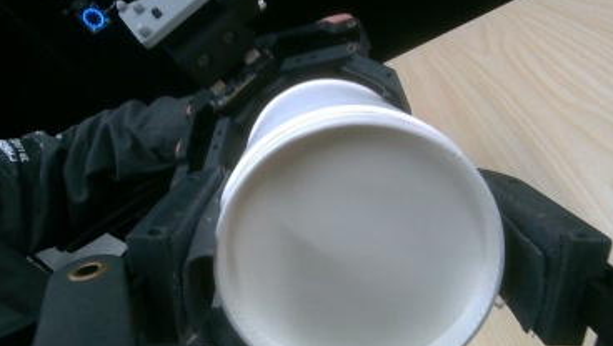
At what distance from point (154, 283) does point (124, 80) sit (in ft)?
3.833

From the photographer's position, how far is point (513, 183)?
85mm

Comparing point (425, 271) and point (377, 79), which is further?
point (377, 79)

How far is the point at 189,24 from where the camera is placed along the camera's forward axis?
0.187 m

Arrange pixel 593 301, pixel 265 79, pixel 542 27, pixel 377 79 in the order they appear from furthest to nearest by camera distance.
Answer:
pixel 542 27, pixel 265 79, pixel 377 79, pixel 593 301

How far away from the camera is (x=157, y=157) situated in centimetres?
40.0

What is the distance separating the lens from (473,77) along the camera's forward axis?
358 mm

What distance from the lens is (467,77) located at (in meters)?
0.363

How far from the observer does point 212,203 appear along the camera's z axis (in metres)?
0.084

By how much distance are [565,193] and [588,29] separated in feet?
0.619

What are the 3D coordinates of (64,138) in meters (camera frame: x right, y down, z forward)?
(-0.288, -0.041, 0.431)

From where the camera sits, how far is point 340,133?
69mm

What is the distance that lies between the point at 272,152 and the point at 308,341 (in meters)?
0.041

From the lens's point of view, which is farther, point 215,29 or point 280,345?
point 215,29

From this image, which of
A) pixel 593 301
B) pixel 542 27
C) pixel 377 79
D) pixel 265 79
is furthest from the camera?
pixel 542 27

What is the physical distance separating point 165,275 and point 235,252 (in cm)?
1.4

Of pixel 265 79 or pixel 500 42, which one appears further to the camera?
pixel 500 42

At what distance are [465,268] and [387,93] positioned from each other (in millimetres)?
115

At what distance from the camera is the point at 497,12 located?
411mm

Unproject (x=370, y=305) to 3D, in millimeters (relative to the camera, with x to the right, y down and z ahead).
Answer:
(14, 28, 77)

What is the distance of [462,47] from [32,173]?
0.494 meters

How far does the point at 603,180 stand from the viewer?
23.2 cm

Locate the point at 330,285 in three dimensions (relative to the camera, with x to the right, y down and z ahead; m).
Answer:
(0.005, 0.023, 0.076)
